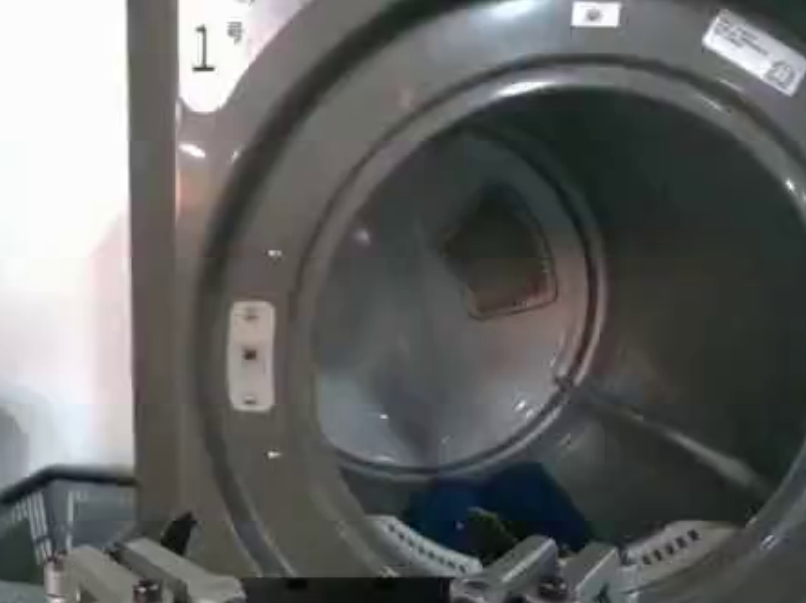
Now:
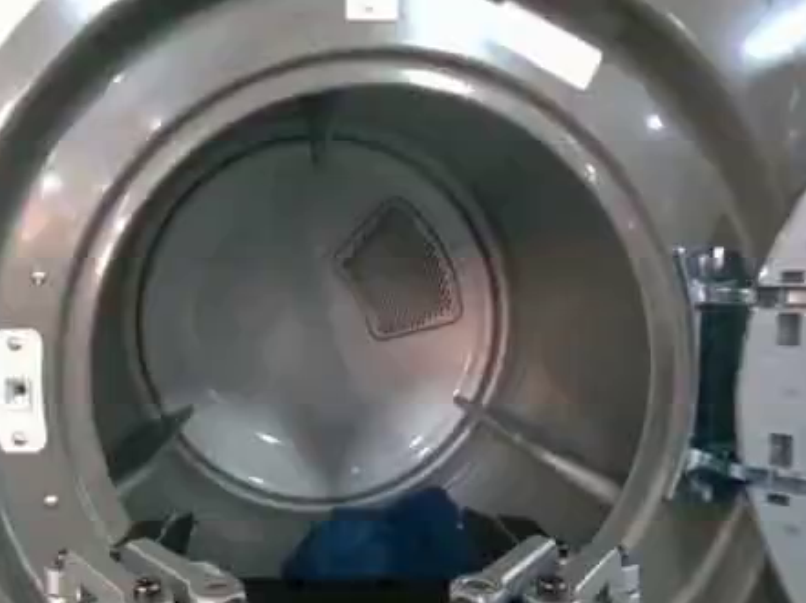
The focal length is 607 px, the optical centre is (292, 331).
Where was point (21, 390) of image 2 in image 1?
[251, 356]
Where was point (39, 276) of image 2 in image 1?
[275, 254]
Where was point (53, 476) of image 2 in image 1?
[276, 433]
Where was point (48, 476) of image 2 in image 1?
[272, 433]
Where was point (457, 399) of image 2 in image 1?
[556, 379]
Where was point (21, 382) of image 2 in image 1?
[252, 349]
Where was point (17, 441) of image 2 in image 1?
[247, 401]
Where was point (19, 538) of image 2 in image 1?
[246, 485]
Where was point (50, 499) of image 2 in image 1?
[272, 454]
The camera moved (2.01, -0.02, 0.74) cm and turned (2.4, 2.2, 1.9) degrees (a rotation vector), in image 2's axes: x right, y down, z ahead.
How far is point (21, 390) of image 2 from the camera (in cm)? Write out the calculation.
In image 1: (251, 356)
Lens distortion: small
With the camera's turn undone = (251, 356) rotated by (-2.4, -2.2, -1.9) degrees = (229, 383)
Parallax in x = 229 - 21 = 208 px
Pixels from centre = 229 - 292 = -63 px
Depth = (focal length * move right - pixels from centre * move ahead) / parallax = (607 * 2.01 - (-63) * 0.74) / 208 = (1220.07 - (-46.62)) / 208 = 1266.69 / 208 = 6.1 cm
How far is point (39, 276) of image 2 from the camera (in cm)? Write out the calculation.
In image 1: (275, 254)
Lens distortion: small
With the camera's turn undone = (275, 254) rotated by (-2.4, -2.2, -1.9) degrees = (250, 281)
Parallax in x = 250 - 39 = 211 px
Pixels from centre = 250 - 292 = -42 px
Depth = (focal length * move right - pixels from centre * move ahead) / parallax = (607 * 2.01 - (-42) * 0.74) / 211 = (1220.07 - (-31.08)) / 211 = 1251.15 / 211 = 5.9 cm
